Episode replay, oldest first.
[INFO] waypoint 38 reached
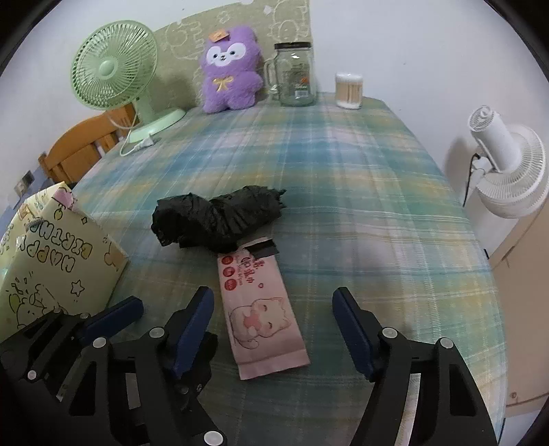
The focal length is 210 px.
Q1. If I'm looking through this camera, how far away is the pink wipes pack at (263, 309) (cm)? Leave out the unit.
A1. 11.8

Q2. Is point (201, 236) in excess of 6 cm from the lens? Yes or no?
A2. Yes

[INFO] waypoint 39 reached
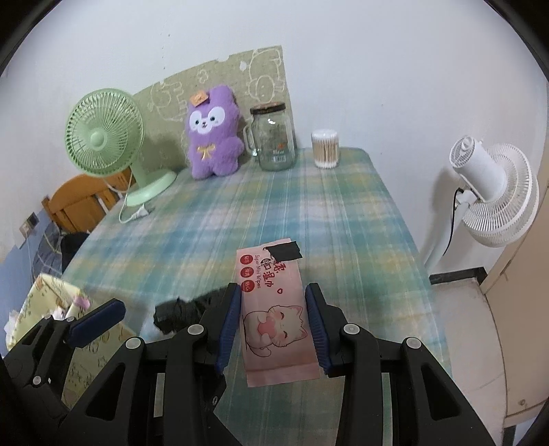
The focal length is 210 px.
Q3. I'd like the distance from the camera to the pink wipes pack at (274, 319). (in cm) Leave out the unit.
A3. 10.9

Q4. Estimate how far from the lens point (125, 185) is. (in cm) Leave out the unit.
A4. 58.9

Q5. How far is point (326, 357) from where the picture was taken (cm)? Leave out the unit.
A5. 6.9

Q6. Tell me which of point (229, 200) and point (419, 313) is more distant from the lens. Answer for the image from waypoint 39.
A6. point (229, 200)

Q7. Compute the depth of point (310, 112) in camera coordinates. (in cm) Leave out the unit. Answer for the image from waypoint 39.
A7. 44.2

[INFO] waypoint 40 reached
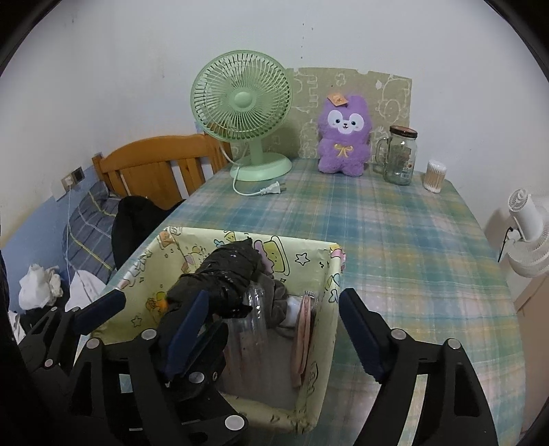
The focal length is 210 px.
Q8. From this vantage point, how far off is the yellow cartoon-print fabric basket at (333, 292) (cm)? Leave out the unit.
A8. 14.5

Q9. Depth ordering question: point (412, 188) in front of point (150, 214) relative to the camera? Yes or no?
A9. Yes

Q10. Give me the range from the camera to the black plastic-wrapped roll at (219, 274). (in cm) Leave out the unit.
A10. 15.0

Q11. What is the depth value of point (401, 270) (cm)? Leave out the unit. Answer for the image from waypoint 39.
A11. 20.9

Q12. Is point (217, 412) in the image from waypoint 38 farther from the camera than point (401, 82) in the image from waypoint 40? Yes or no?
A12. No

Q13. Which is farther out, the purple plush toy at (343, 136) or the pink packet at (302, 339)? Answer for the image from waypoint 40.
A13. purple plush toy

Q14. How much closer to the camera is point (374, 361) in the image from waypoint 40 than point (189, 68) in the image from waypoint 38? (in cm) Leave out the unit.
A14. 33.1

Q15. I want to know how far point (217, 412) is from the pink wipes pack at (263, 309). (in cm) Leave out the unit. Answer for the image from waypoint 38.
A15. 7.2

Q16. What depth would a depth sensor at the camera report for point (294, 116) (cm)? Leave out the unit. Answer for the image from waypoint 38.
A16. 32.6

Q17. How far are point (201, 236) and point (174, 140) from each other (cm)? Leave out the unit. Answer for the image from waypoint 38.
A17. 29.5

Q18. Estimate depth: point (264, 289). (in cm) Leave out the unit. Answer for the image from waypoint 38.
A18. 12.6

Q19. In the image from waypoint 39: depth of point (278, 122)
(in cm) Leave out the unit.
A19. 37.1

